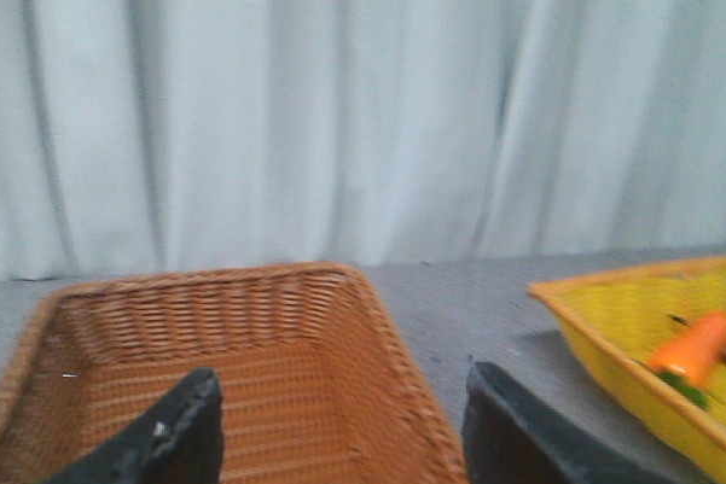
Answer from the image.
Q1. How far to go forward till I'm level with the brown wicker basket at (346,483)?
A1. 18.6 cm

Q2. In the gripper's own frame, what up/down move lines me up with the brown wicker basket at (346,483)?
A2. down 17.0 cm

